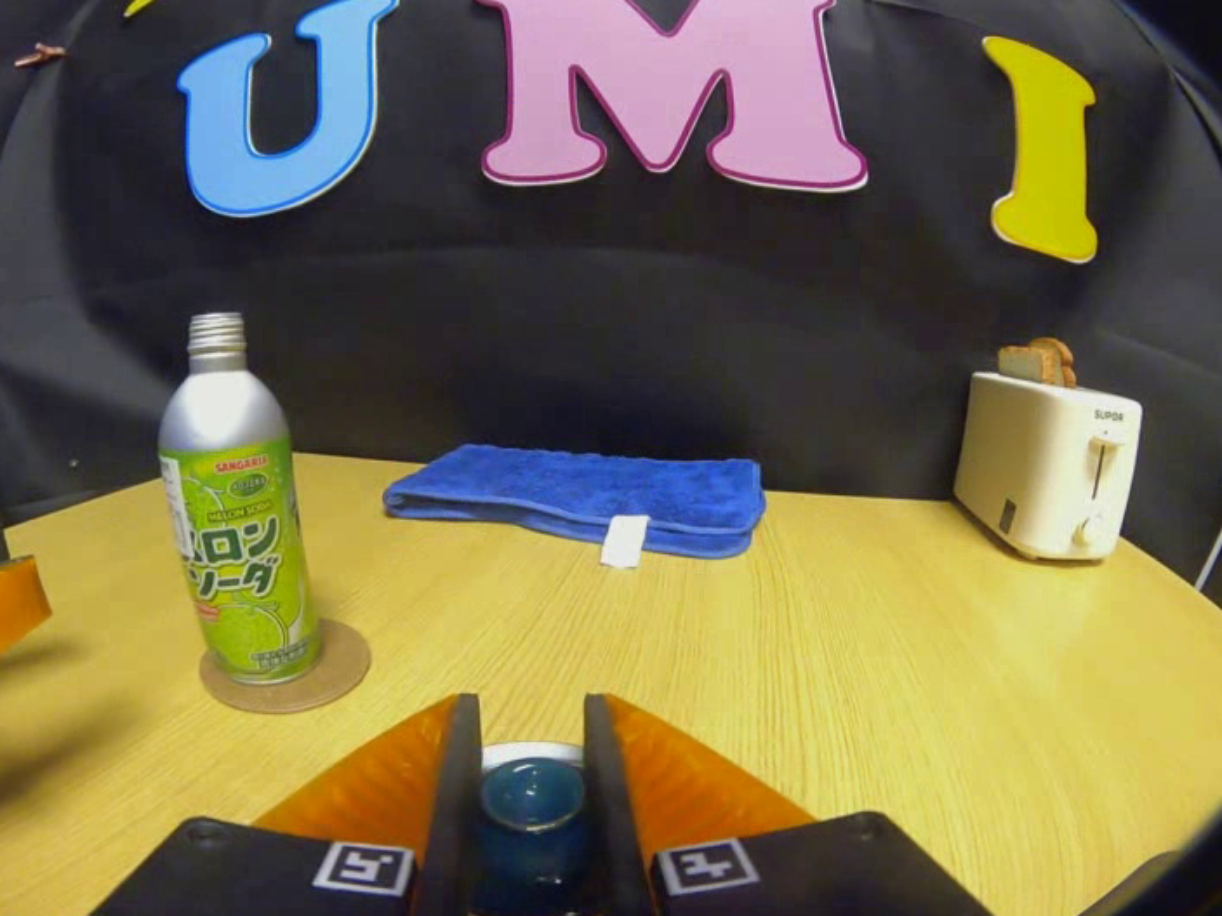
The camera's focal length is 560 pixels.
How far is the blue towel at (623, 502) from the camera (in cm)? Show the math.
Physical size ≈ 37.3 cm
Edges: (388, 490), (763, 510)
Size in the image = √((763 − 388)² + (510 − 490)²) = 376 px
Distance from the camera = focal length × physical size / size in the image = 560 × 37.3 / 376 = 55.6 cm
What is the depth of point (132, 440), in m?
0.732
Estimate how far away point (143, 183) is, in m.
0.557
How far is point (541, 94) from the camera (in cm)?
44.1
